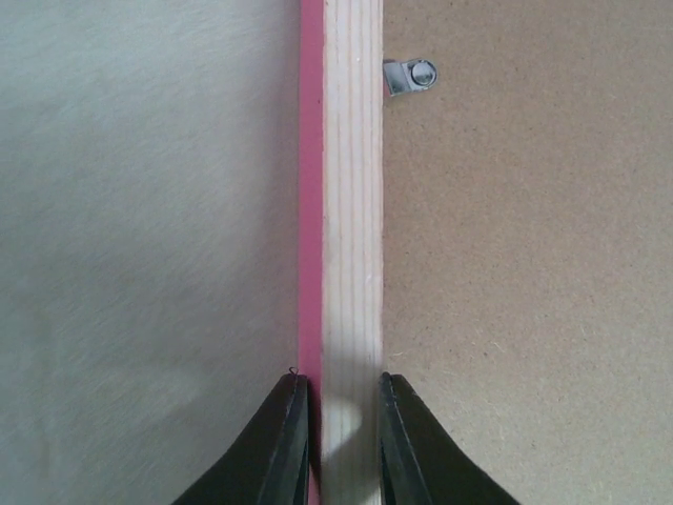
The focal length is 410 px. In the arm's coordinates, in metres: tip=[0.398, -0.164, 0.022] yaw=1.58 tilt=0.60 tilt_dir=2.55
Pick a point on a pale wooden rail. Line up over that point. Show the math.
Pale wooden rail: at (352, 210)
Spot straight below the gripper: (343, 399)
Error right in the image ~ -0.003 m
Error up in the image ~ 0.042 m
Image right, in the arm's axes = (cos(yaw), sin(yaw)) = (cos(1.58), sin(1.58)) = (-0.009, 1.000)
Image up, in the arm's axes = (-sin(yaw), cos(yaw)) = (-1.000, -0.009)
Move = error right * image right + error up * image up = -0.003 * (-0.009, 1.000) + 0.042 * (-1.000, -0.009) = (-0.042, -0.003) m
Target = tip + move = (0.398, -0.164) + (-0.042, -0.003) = (0.356, -0.167) m
Distance to move = sqrt((-0.042)**2 + (-0.003)**2) = 0.042 m
Lined up before the move (within 0.02 m)? 0.042 >= 0.02, so no
